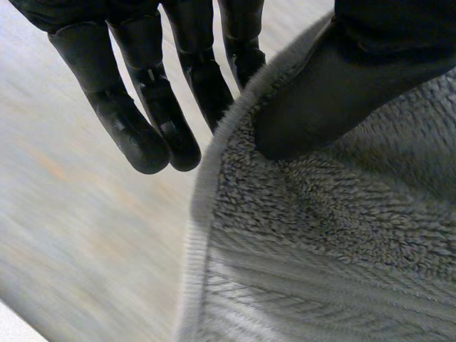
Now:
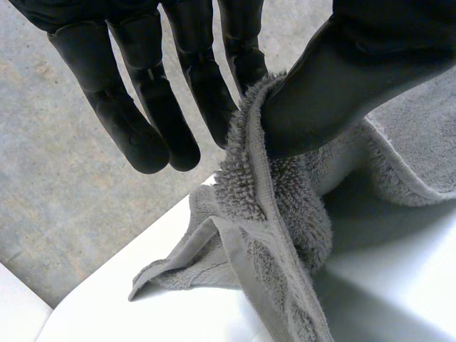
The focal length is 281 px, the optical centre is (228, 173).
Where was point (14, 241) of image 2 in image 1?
out of view
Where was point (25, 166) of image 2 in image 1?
[160, 303]
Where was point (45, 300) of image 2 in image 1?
out of view
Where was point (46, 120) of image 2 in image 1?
[172, 245]
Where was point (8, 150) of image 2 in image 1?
[141, 289]
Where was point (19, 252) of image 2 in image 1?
out of view
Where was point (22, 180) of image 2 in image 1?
[160, 321]
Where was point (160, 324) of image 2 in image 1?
out of view
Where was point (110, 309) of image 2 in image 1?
out of view
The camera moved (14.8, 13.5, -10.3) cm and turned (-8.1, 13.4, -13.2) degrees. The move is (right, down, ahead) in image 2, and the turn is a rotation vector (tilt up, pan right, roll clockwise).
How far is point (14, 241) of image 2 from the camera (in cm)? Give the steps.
In image 1: out of view, so can't triangulate
Depth ~ 59.1 cm
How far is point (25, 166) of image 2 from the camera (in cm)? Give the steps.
In image 1: (160, 303)
Lens distortion: small
With the camera's turn undone = (160, 303) rotated by (8.1, -13.4, 13.2) degrees = (65, 241)
Shift in y = 241 - 166 = 75 px
Pixels from centre = 241 - 173 = 68 px
Depth = (focal length * move down - pixels from centre * move ahead) / shift = (281 * 13.5 - 68 * (-10.3)) / 75 = (3793.5 - (-700.4)) / 75 = 4493.9 / 75 = 59.9 cm
